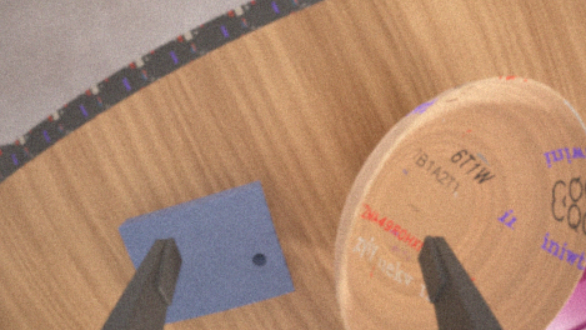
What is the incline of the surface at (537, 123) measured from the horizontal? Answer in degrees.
68°

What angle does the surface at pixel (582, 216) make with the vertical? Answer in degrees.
9°

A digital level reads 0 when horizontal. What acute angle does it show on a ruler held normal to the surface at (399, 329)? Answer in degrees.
30°

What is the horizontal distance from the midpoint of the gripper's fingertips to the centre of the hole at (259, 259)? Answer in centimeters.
2.3 cm

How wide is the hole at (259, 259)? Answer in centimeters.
0.7 cm

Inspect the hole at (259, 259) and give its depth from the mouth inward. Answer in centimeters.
1.0 cm

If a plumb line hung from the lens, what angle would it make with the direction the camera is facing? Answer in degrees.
12°

